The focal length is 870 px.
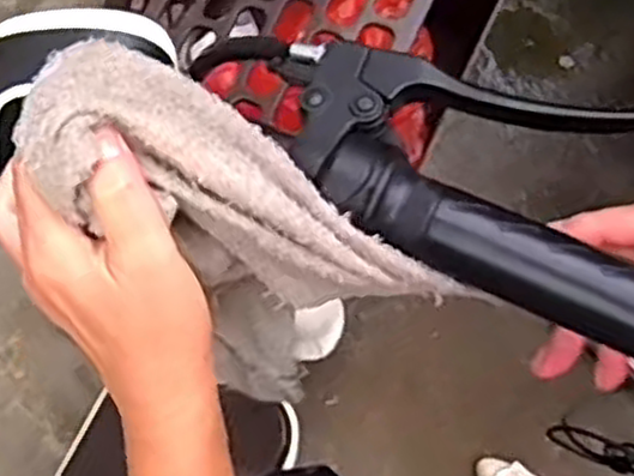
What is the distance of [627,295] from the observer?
35.8 cm

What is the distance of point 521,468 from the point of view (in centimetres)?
139.9

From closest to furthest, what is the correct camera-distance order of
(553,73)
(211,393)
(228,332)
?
(211,393)
(228,332)
(553,73)

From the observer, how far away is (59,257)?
1.117 ft

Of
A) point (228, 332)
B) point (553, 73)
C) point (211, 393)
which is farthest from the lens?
point (553, 73)

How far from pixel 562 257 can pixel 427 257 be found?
5.1 cm

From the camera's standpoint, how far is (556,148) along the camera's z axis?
160.5 cm

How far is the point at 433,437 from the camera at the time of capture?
1430 millimetres

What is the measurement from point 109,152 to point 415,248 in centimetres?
13.2

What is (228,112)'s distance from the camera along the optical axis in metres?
0.38

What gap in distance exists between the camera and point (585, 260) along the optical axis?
361 mm

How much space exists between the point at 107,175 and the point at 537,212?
1.41 metres

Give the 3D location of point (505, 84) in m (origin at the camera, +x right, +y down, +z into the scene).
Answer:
(0.331, -0.280, 1.648)

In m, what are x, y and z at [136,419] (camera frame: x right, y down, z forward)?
(-0.075, 0.074, 0.359)

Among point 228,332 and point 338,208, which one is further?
point 228,332

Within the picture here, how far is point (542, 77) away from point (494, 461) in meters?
0.70

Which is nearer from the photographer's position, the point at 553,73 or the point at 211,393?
the point at 211,393

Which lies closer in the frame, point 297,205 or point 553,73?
point 297,205

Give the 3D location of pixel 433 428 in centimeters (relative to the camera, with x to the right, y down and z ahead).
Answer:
(17.0, 29.0, 142.9)

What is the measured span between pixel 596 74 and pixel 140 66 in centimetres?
146.7

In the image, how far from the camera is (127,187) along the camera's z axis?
32.7 centimetres

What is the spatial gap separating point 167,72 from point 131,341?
0.12 m

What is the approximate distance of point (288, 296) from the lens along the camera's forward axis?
400 millimetres
